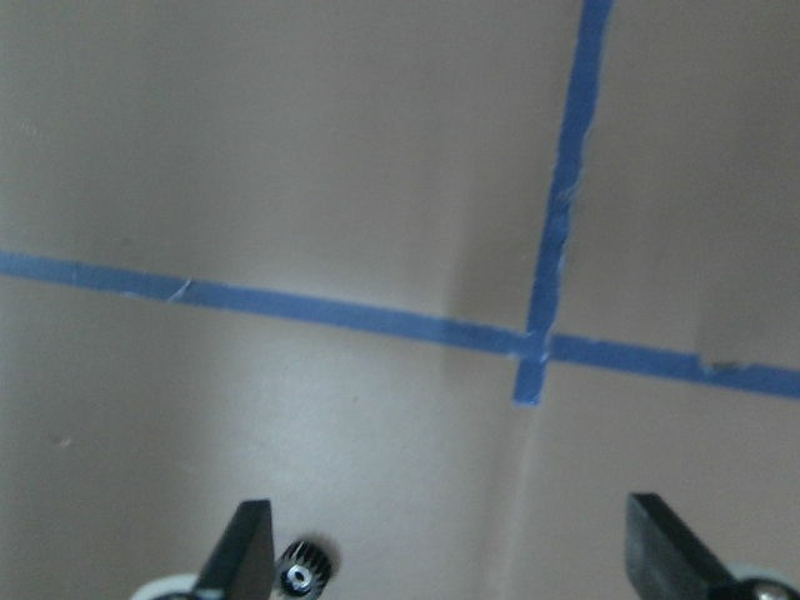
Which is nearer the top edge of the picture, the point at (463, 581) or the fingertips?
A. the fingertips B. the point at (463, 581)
A
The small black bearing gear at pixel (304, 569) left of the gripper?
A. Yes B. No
A
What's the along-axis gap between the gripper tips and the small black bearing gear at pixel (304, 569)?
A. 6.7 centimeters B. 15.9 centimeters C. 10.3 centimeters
A
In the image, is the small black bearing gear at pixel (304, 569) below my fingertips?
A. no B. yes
B
